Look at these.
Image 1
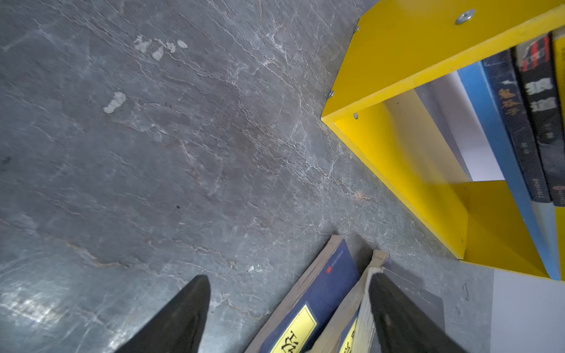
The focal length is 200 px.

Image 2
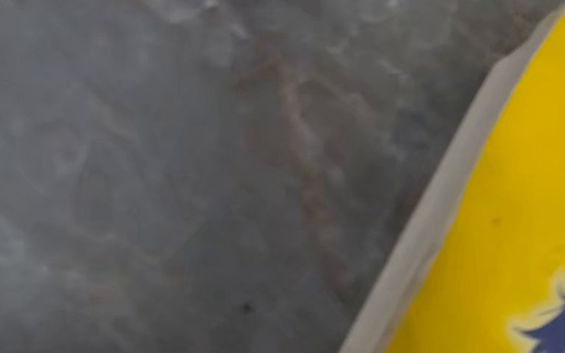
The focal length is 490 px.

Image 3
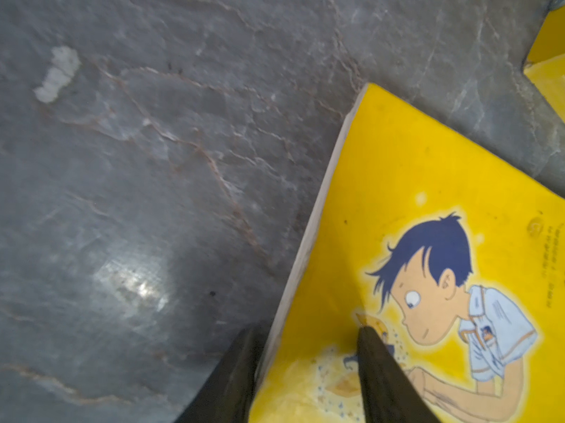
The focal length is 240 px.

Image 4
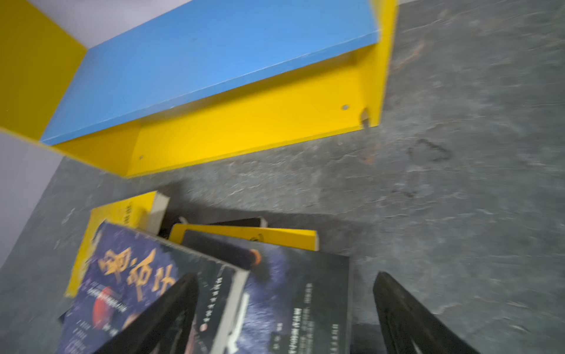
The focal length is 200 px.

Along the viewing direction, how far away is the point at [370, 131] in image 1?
Depth: 29 cm.
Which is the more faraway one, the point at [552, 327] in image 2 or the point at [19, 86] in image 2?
The point at [552, 327] in image 2.
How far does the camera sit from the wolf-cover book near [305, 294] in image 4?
Roughly 19 cm from the viewpoint.
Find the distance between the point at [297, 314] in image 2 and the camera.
I'd estimate 11 cm.
